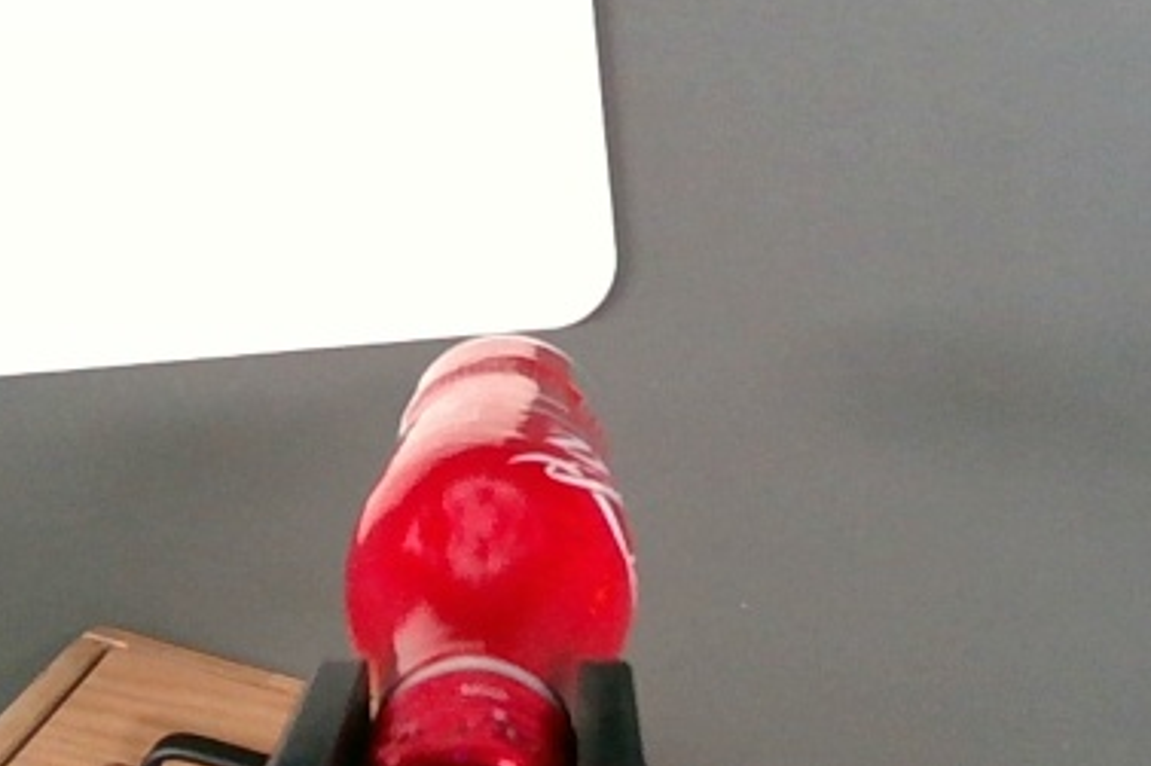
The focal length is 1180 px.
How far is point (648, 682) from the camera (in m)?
0.624
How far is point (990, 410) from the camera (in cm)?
58.3
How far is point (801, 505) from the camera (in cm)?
59.9
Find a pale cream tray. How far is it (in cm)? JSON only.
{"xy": [212, 50], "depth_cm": 56.3}
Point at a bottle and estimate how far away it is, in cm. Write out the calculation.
Pixel: (486, 563)
Edges: (352, 642), (624, 642)
Apparent size = 624 − 352 = 272 px
True size ≈ 4.2 cm
Distance from the camera = focal length × true size / apparent size = 1180 × 4.2 / 272 = 18.2 cm
